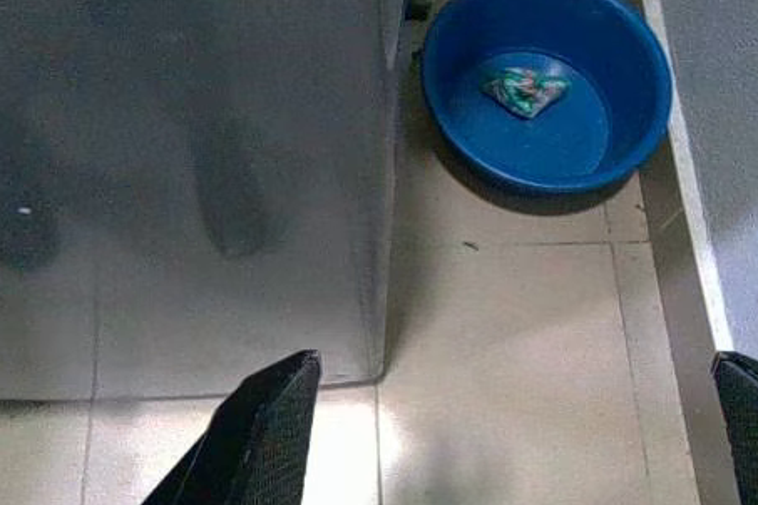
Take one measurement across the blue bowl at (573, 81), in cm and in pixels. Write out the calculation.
Actual span ≈ 27.7 cm
Opposite edges: (422, 81), (670, 81)
Span in pixels = 670 - 422 = 248 px
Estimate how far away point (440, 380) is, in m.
0.720
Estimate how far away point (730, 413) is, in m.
0.108
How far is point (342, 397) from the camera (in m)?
0.699
